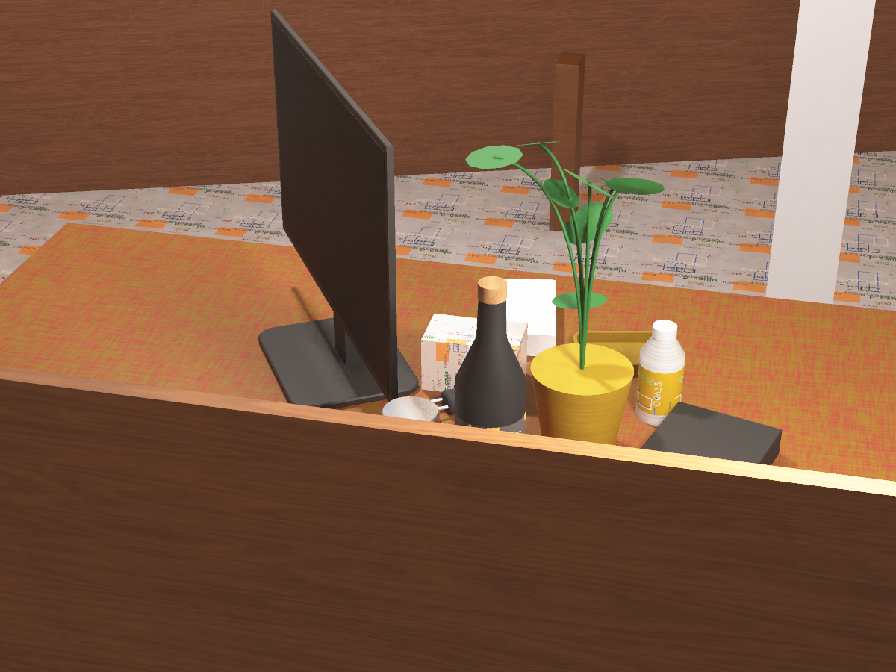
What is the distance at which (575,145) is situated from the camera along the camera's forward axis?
428.9 centimetres

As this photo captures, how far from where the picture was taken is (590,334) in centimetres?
203.1

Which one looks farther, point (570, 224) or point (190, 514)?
point (570, 224)

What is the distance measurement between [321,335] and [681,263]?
2.371m

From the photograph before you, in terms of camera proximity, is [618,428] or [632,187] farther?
[618,428]

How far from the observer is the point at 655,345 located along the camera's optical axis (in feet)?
5.953

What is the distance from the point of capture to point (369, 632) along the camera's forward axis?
4.348 feet

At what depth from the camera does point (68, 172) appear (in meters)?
4.650

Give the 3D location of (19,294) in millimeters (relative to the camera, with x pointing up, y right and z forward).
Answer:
(60, -617, 2159)

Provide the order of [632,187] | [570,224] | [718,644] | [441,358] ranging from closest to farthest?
[718,644] → [632,187] → [570,224] → [441,358]

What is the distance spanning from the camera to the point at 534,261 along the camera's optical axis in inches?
167.51

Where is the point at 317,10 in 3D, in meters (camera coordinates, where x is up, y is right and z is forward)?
(0.979, -0.391, 4.507)

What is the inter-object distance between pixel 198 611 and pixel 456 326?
661 mm

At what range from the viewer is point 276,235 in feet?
14.452

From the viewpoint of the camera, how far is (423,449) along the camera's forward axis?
121.8 cm

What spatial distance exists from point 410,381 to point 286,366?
0.546ft

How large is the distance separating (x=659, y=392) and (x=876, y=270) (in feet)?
8.436
